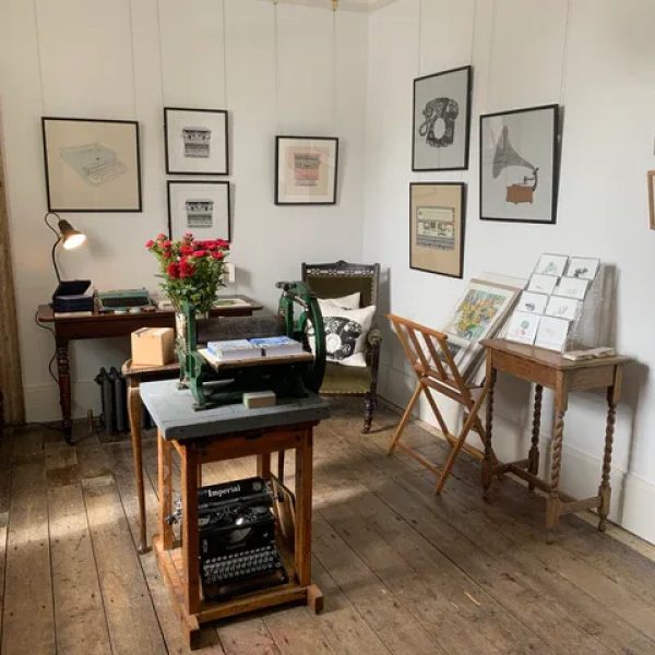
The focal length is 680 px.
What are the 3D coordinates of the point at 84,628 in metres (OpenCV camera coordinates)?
(-0.92, 1.14, 2.55)

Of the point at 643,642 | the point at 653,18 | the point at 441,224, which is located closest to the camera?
the point at 643,642

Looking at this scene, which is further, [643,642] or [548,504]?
[548,504]

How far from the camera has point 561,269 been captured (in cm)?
339

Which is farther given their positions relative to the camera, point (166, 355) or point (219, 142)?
point (219, 142)

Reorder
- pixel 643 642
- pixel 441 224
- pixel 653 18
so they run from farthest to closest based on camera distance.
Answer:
1. pixel 441 224
2. pixel 653 18
3. pixel 643 642

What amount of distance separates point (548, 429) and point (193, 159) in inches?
119

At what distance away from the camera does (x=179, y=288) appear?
2.60 meters

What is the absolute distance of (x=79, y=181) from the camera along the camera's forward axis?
15.0ft

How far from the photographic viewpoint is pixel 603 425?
3.39m

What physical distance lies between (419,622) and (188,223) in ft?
10.7

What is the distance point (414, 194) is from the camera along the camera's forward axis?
15.6 ft

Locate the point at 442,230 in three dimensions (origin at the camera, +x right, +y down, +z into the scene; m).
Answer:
(0.76, -0.64, 4.46)

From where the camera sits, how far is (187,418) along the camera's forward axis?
2.38 m

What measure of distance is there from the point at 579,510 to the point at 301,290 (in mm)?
1749

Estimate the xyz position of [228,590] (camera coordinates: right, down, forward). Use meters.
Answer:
(-0.38, 1.02, 2.61)

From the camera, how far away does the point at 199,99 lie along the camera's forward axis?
15.8 ft

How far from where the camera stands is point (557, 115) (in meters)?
3.46

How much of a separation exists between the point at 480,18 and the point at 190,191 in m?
2.25

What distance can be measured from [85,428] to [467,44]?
3522mm

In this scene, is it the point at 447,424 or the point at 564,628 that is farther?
the point at 447,424

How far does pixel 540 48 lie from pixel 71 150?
3.00m

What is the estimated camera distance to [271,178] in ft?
16.8
